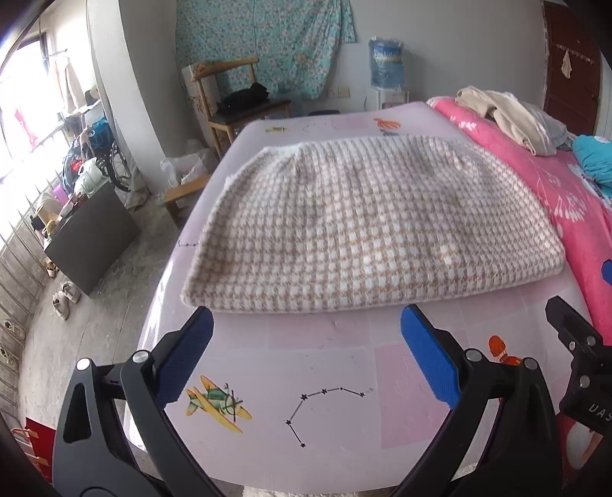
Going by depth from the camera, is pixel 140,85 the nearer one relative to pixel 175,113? Yep
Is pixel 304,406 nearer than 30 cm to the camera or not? Yep
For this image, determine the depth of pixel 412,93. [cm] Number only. 153.1
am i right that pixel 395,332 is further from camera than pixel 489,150 Nope
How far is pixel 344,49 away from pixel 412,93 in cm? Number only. 67.5
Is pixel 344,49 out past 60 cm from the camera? Yep
